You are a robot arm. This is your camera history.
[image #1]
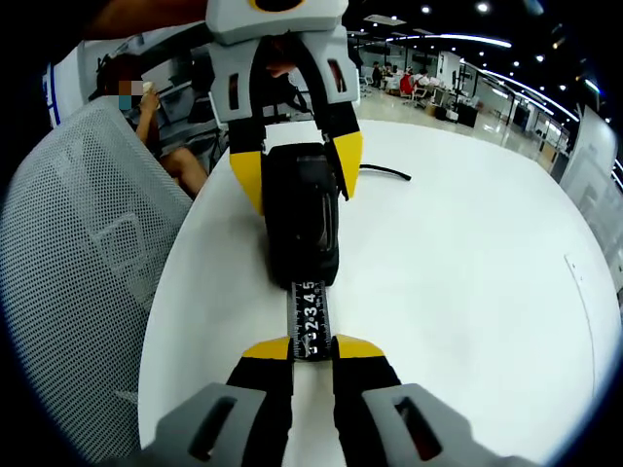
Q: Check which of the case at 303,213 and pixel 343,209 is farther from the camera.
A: pixel 343,209
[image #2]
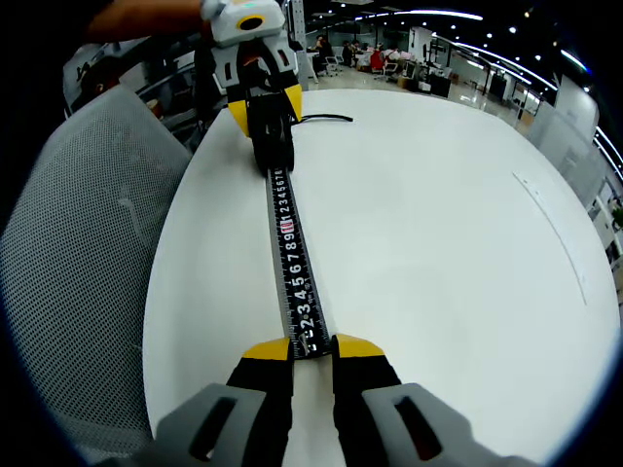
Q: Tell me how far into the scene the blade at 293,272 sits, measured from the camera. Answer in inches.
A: 5.7 inches
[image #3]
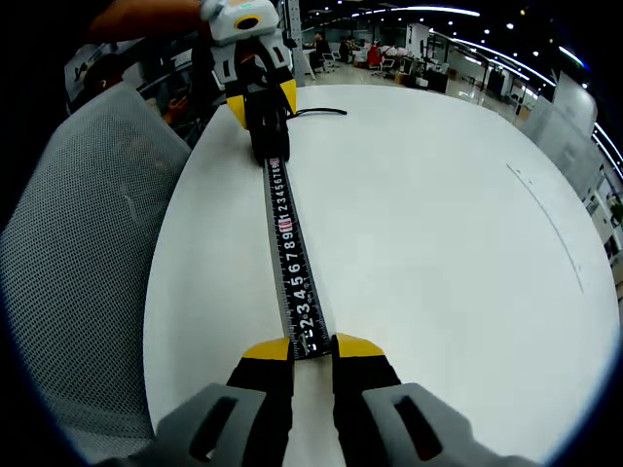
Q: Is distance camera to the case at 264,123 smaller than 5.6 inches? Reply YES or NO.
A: NO
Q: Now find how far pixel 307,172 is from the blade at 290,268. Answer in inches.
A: 4.9 inches
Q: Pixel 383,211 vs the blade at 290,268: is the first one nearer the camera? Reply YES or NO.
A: NO
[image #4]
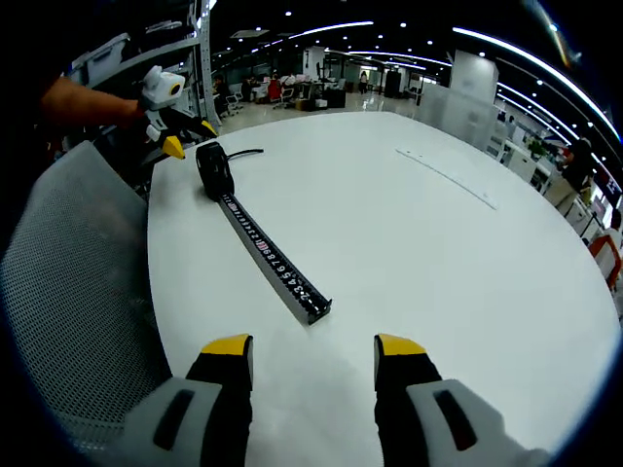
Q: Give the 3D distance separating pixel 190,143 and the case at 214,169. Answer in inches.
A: 37.1 inches
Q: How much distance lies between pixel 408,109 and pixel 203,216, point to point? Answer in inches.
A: 235.3 inches
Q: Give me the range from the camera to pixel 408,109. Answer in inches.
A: 169.7 inches
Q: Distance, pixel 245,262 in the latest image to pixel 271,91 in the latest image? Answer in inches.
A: 205.0 inches
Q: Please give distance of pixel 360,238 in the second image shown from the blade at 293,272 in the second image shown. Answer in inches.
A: 2.6 inches
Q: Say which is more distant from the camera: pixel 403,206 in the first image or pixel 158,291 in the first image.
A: pixel 403,206 in the first image
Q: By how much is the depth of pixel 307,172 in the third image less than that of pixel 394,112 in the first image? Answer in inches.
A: 107.0 inches
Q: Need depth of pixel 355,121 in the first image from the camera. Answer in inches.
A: 4.6 inches
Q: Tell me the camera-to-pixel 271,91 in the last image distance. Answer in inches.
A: 153.1 inches
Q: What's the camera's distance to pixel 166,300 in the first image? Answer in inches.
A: 5.6 inches
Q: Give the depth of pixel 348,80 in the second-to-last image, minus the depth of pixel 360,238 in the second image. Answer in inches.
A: 107.0 inches
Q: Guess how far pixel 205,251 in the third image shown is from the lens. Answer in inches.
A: 6.7 inches
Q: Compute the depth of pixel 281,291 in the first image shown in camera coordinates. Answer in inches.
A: 5.9 inches
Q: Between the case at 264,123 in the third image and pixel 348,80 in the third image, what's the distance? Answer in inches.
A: 155.5 inches
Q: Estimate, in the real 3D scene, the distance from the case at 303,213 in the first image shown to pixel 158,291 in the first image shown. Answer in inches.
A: 6.2 inches
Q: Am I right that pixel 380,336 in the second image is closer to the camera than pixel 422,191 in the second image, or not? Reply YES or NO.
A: YES
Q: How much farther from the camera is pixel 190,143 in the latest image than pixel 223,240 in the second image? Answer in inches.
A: 28.6 inches
